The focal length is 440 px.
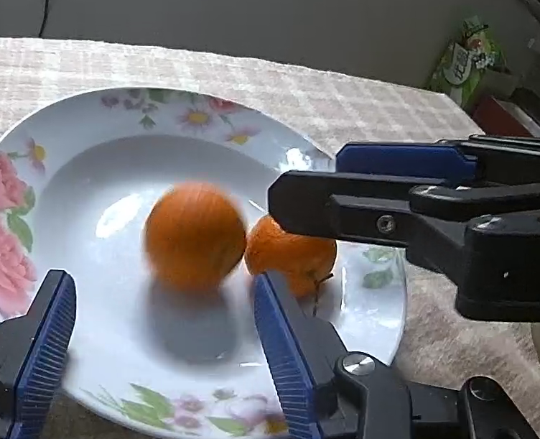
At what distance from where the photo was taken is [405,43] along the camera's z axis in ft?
2.687

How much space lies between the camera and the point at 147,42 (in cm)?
59.2

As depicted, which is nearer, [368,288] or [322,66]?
[368,288]

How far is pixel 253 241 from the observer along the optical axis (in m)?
0.175

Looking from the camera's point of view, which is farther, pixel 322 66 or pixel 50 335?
pixel 322 66

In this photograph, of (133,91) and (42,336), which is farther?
(133,91)

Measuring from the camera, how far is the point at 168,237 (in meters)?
0.148

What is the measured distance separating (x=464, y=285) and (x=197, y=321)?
4.22 inches

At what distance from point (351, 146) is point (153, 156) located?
95 mm

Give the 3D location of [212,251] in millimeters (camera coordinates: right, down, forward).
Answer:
(-19, 11, 151)

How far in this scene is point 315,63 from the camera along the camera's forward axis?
76.0cm

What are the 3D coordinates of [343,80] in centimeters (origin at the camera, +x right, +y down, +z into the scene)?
(7.5, -13.1, 41.1)

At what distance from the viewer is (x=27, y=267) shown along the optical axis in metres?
0.130

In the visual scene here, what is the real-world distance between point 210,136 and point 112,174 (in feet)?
0.187

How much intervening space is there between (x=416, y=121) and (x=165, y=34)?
0.392m

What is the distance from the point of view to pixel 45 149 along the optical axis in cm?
16.7

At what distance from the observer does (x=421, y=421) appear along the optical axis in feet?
0.249

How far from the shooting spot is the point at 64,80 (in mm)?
248

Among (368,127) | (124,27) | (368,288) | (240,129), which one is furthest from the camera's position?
(124,27)

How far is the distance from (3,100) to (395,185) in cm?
21.7

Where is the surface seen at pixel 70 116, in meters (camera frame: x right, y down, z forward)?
(-0.090, -0.046, 0.181)

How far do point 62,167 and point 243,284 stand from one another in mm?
92

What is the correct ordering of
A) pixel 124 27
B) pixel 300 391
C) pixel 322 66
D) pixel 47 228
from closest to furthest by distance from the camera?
pixel 300 391
pixel 47 228
pixel 124 27
pixel 322 66
